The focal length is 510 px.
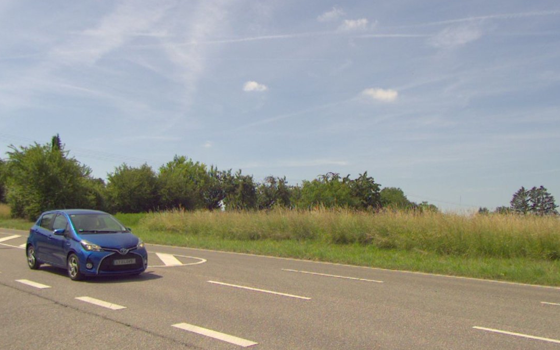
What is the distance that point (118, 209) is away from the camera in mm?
36224

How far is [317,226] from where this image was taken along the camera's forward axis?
20.0 m

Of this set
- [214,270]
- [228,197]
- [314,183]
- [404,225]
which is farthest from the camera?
[314,183]

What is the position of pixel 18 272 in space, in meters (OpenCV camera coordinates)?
(-6.04, 2.15, 11.22)

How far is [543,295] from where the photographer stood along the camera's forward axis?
376 inches

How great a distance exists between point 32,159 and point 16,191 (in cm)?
523

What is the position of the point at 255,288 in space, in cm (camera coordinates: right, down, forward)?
(-47, 209, 970)

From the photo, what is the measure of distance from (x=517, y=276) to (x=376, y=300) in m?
5.91

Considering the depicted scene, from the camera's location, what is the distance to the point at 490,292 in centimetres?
984

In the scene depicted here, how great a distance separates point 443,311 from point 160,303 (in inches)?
172

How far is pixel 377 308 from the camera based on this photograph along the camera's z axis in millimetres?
8084

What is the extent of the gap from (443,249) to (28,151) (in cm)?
3077

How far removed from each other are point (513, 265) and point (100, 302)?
1028 cm

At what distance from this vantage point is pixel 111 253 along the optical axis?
11581 mm

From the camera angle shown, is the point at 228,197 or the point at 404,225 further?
the point at 228,197

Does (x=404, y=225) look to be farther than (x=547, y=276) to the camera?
Yes

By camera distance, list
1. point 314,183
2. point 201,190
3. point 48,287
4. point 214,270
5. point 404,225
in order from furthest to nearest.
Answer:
point 314,183
point 201,190
point 404,225
point 214,270
point 48,287

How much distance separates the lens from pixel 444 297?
29.7 ft

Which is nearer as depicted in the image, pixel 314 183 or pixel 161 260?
pixel 161 260

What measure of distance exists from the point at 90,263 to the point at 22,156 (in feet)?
97.2

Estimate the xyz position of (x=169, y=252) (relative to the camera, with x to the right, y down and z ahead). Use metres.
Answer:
(-3.55, 2.38, 16.08)

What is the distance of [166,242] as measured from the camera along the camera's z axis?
2123 cm

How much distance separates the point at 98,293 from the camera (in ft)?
28.6
